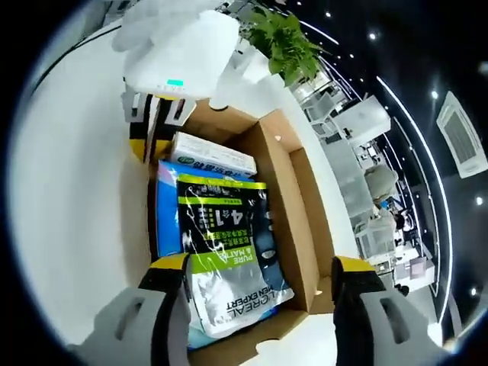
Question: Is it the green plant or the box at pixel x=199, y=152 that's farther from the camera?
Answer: The green plant.

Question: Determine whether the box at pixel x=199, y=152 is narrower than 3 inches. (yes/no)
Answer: Yes.

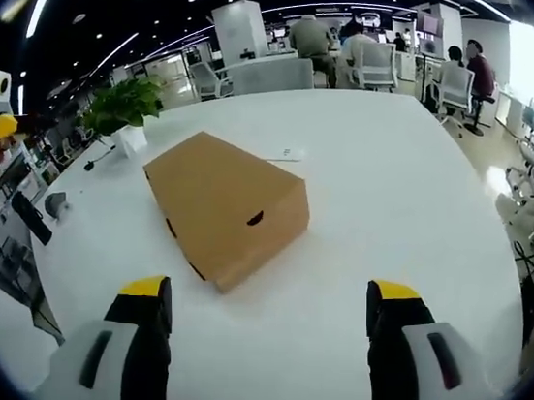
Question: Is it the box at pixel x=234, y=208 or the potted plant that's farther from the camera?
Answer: The potted plant.

